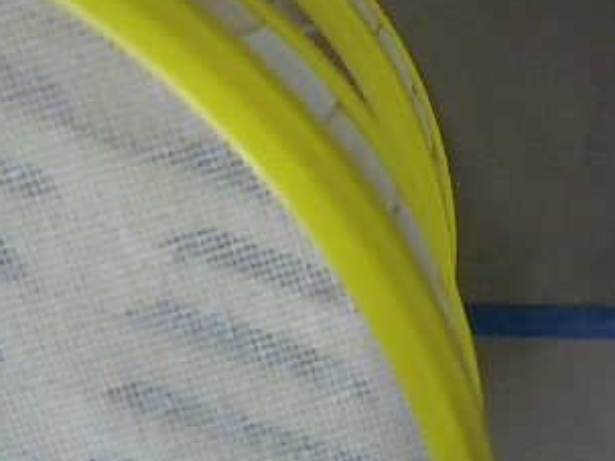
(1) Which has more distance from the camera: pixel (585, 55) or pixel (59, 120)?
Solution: pixel (585, 55)
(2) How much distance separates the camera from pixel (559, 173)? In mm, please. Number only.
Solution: 256
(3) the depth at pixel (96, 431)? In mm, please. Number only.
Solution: 158
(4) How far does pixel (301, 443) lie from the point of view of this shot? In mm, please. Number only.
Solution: 152
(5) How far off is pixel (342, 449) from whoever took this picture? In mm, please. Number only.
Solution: 150
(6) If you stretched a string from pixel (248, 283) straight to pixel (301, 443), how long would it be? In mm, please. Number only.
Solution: 28
